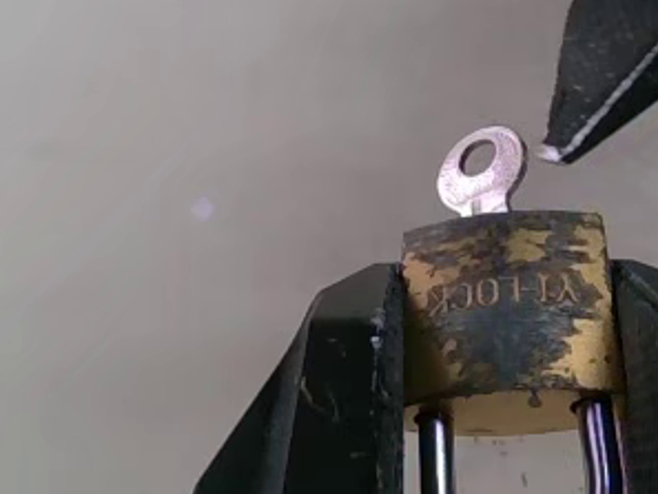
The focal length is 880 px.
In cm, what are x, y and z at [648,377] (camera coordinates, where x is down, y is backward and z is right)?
(1.3, -8.2, 3.1)

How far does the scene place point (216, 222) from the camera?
0.207m

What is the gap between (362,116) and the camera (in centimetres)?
21.5

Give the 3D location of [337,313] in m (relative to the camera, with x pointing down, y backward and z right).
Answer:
(0.006, -0.086, 0.001)

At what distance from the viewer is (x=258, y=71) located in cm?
22.8

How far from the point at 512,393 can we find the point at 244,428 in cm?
3.0

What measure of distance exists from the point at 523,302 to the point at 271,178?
0.122m

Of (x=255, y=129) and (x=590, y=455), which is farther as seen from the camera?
(x=255, y=129)

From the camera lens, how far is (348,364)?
77 millimetres

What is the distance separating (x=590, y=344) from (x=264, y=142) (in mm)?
136

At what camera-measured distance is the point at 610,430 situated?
0.299 feet

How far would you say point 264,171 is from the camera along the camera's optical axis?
212 mm

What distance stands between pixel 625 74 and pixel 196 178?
11.9 centimetres

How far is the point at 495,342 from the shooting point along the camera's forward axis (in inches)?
3.68

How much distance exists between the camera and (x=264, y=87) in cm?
22.5

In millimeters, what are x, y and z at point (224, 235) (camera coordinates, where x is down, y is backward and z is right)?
(-3, -204, -23)

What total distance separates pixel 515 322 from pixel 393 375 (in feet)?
0.056

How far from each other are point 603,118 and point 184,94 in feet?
0.436

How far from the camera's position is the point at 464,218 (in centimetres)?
10.3
